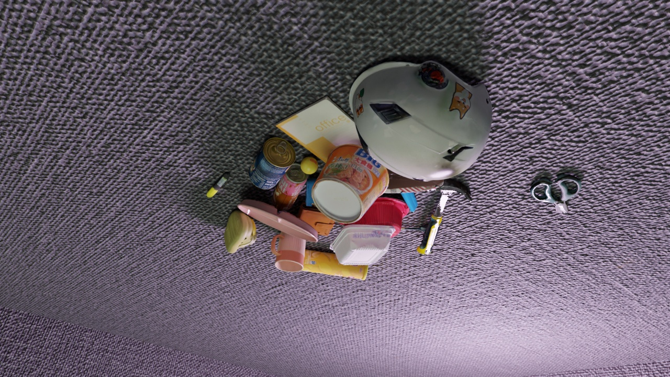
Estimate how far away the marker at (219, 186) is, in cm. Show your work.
Edge pixels: (229, 172), (207, 197)
Real span across the line of sight ≈ 8.4 cm
Apparent span = √((229 - 207)² + (197 - 172)²) = 33 px
Focal length ≈ 480 px
Depth = focal length · real span / apparent span = 480 · 8.4 / 33 = 122.2 cm
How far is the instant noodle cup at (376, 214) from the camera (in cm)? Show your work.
Edge pixels: (343, 229), (409, 209)
Real span across the line of sight ≈ 17.9 cm
Apparent span = √((409 - 343)² + (229 - 209)²) = 69 px
Depth = focal length · real span / apparent span = 480 · 17.9 / 69 = 124.5 cm
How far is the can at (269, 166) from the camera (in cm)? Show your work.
Edge pixels: (286, 140), (258, 187)
Real span across the line of sight ≈ 12.4 cm
Apparent span = √((286 - 258)² + (187 - 140)²) = 55 px
Depth = focal length · real span / apparent span = 480 · 12.4 / 55 = 108.2 cm
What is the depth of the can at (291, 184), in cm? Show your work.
Edge pixels: (301, 169), (276, 207)
Real span across the line of sight ≈ 11.1 cm
Apparent span = √((301 - 276)² + (207 - 169)²) = 45 px
Depth = focal length · real span / apparent span = 480 · 11.1 / 45 = 118.4 cm
